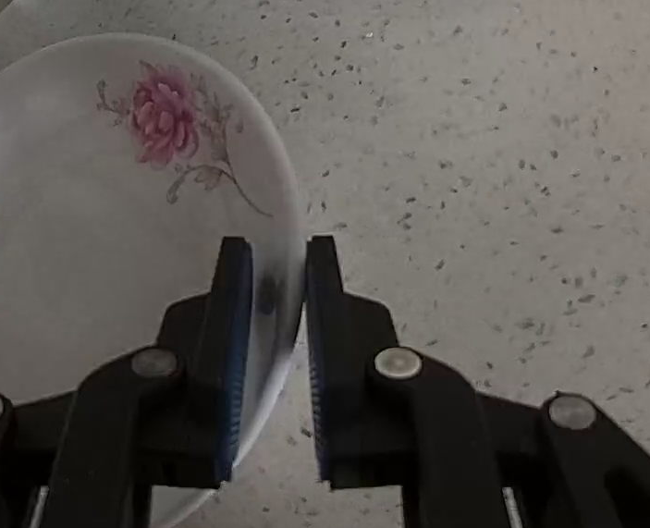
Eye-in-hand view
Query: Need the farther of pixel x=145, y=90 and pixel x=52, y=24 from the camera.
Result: pixel x=52, y=24
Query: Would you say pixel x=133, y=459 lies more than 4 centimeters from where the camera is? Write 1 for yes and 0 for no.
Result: 1
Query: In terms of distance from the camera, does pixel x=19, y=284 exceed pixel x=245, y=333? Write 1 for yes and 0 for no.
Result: 1
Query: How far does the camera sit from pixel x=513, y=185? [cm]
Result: 14.6
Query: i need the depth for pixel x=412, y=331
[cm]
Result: 14.1
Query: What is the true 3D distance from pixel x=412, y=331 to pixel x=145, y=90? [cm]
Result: 9.8
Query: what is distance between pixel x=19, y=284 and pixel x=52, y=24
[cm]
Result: 13.5
